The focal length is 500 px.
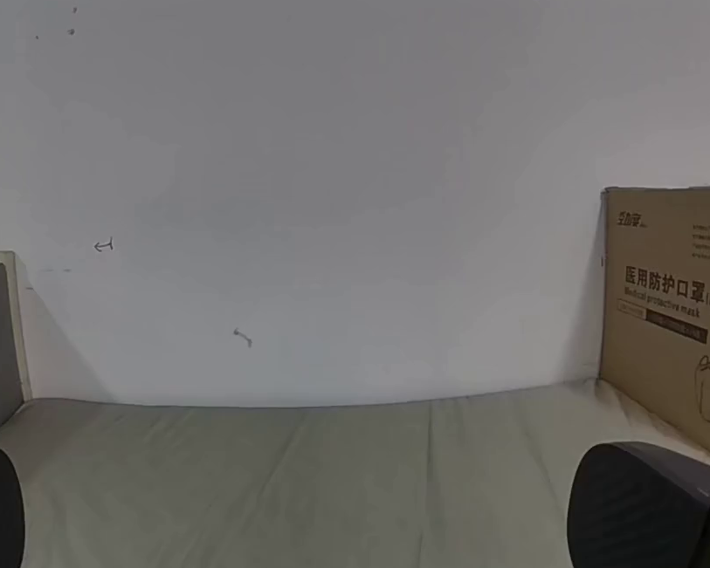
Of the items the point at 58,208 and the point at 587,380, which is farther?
the point at 587,380

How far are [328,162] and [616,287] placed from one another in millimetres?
782

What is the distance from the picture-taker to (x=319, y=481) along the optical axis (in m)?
0.834

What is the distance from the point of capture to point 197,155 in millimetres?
1059

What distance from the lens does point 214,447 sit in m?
0.946

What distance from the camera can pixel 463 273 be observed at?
1.162 meters

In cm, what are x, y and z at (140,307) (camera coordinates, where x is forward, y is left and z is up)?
(111.1, 50.9, -6.7)

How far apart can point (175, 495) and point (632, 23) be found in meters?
1.516

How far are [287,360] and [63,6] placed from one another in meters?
1.058

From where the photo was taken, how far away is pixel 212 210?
108.5 centimetres

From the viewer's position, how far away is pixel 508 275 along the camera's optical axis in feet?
3.849

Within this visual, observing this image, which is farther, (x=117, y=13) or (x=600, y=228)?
(x=600, y=228)

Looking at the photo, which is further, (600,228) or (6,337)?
(600,228)

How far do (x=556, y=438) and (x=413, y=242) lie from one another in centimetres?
53.6

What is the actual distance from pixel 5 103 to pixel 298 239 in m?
0.840

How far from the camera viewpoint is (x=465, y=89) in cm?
108.3

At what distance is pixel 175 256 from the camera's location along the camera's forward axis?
1.097 m

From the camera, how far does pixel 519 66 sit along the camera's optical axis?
1083 mm

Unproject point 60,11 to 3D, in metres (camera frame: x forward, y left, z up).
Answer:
(0.957, 0.734, 0.668)

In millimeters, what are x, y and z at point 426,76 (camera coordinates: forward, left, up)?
(1070, -174, 474)

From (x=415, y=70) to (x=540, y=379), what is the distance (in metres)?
0.832
